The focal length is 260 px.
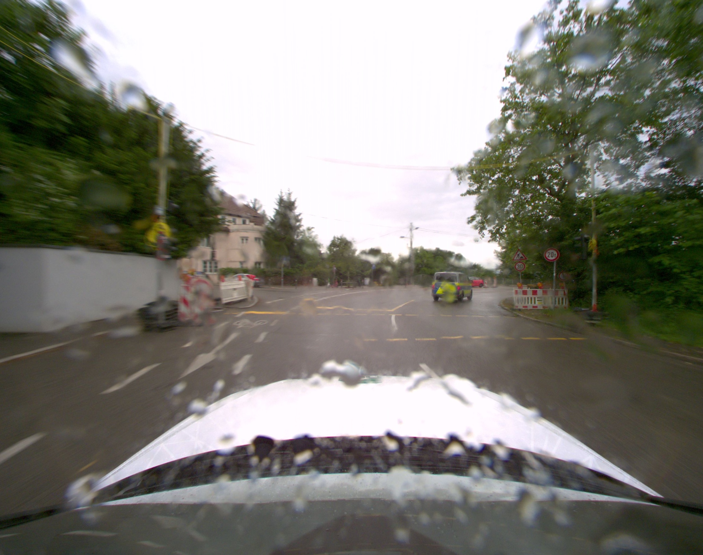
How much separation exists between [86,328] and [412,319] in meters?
9.56

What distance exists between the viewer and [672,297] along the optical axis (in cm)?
787

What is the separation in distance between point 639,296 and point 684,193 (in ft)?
16.0

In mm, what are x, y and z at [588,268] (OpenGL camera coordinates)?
(8910, 267, -10075)

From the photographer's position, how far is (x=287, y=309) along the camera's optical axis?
11584mm

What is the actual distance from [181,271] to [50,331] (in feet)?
26.2

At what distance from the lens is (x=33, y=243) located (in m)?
6.50

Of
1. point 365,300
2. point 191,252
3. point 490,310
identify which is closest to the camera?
point 191,252

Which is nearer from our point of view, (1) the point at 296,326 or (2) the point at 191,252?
(1) the point at 296,326

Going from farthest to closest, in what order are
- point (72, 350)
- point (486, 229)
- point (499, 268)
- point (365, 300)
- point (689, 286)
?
1. point (499, 268)
2. point (365, 300)
3. point (486, 229)
4. point (689, 286)
5. point (72, 350)

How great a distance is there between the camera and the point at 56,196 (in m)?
6.67

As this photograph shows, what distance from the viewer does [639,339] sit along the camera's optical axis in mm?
6496

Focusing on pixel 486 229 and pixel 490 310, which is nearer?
pixel 490 310

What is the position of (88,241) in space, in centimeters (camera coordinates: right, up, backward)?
(-770, 99, -756)

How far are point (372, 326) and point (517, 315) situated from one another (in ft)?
24.8

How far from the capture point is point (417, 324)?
27.9 feet

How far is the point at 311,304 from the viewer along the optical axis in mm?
13195

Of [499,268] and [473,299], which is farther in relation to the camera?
[499,268]

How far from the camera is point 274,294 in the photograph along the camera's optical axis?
1833cm

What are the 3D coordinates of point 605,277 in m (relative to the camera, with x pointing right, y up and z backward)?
(9.23, -0.07, -9.76)

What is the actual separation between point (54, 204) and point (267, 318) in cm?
616

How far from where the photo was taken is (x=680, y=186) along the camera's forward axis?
32.6 ft

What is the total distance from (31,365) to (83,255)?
4.25 m
